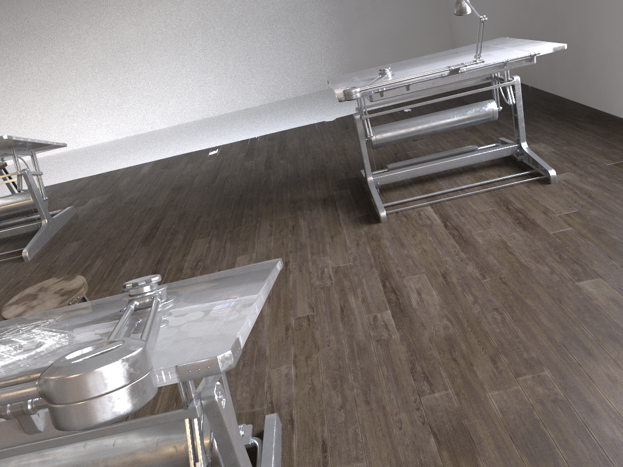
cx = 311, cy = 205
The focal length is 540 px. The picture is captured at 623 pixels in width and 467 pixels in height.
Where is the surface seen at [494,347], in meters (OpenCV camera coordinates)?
(0.68, 0.53, 1.99)

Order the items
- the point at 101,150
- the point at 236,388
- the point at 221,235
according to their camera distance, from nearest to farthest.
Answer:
the point at 236,388
the point at 221,235
the point at 101,150

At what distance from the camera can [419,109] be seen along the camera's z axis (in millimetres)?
5577

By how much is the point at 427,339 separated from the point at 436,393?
303 millimetres

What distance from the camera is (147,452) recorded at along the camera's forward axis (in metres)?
1.43

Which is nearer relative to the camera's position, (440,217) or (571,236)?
(571,236)

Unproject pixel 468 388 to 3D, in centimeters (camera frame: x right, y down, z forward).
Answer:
(53, 62, 183)

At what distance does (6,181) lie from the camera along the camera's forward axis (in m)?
4.57

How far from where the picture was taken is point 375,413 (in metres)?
1.82

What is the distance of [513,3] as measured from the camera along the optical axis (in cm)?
539

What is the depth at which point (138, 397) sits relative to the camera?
594 mm

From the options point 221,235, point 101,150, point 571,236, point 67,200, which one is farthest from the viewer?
point 101,150

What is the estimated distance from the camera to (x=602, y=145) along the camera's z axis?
3.57 meters

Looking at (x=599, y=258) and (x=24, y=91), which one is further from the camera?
(x=24, y=91)

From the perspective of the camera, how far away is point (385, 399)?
1.87 m

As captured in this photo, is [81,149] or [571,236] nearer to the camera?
[571,236]

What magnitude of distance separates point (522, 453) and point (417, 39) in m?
7.03

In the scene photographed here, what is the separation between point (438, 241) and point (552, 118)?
2.15 m

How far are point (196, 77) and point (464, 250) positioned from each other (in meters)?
6.04

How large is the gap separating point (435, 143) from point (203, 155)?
8.58 feet

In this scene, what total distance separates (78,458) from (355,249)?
5.95 ft

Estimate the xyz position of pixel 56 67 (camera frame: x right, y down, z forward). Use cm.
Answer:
(-364, -197, 768)

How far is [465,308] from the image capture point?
2.25 meters
